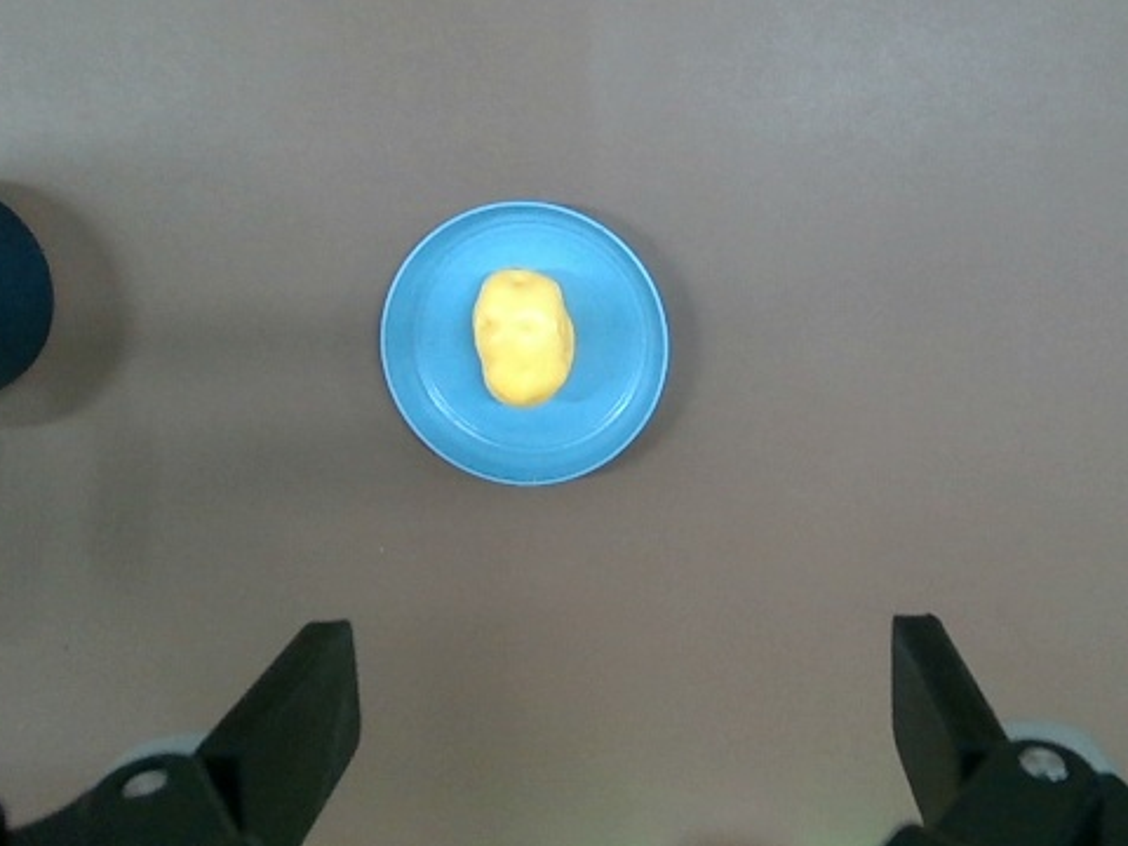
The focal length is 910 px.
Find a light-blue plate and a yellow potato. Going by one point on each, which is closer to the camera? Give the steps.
Light-blue plate: at (546, 445), depth ≈ 64.2 cm
Yellow potato: at (525, 332), depth ≈ 58.0 cm
Depths: 58.0 < 64.2
Closer to the camera: yellow potato
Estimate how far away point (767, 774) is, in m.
0.685
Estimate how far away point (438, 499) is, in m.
0.659
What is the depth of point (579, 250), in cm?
62.0
